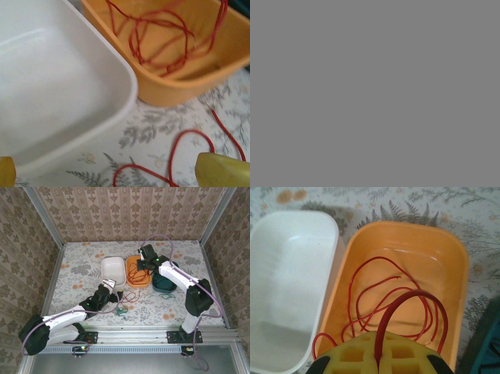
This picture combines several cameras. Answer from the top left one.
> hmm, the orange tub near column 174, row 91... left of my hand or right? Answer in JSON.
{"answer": "right"}
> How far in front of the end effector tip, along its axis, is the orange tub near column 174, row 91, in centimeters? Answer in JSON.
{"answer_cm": 10.1}
